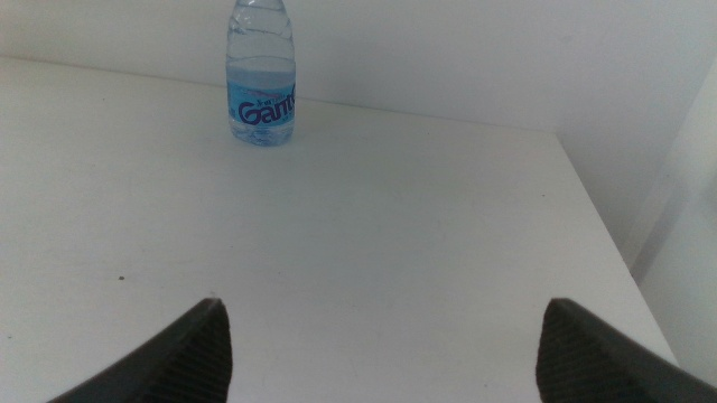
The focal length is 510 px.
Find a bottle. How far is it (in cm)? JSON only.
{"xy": [260, 40], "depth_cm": 46.1}
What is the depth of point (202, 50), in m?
0.627
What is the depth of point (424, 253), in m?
0.402
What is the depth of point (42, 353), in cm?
28.4
